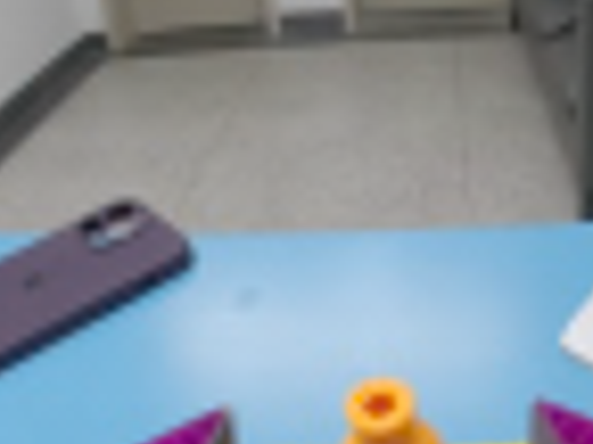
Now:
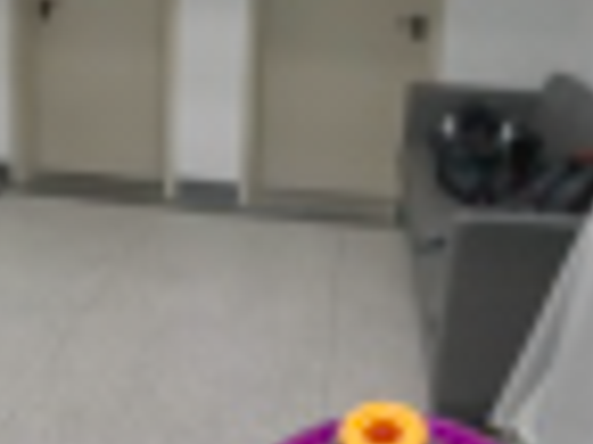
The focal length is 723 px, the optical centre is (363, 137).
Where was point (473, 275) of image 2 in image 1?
out of view
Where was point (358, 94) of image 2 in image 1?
out of view
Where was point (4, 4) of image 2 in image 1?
out of view
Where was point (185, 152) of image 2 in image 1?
out of view
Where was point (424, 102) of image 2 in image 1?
out of view
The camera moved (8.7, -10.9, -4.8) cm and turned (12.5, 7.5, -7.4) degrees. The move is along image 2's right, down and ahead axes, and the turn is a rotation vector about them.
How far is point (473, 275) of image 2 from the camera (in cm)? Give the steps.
In image 1: out of view, so can't triangulate
Depth ≈ 159.9 cm
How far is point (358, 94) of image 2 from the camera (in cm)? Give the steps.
In image 1: out of view, so can't triangulate
Depth ≈ 355.9 cm
